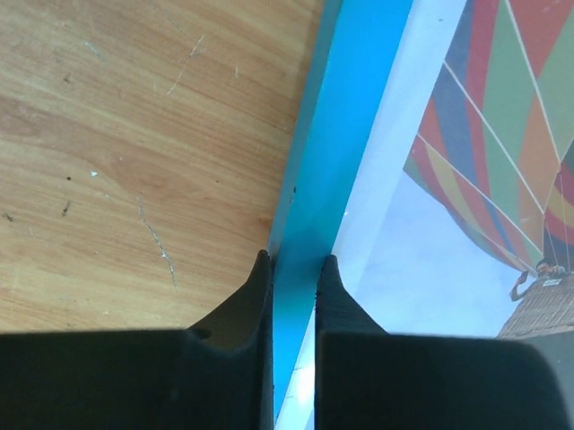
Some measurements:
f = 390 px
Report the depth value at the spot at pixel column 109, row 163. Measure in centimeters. 13.4
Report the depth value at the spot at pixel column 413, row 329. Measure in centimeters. 18.8
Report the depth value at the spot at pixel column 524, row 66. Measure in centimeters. 13.1
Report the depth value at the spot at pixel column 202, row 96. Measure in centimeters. 12.7
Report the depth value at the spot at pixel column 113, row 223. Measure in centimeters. 14.5
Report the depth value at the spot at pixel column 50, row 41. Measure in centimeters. 11.4
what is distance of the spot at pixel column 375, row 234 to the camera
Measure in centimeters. 15.7
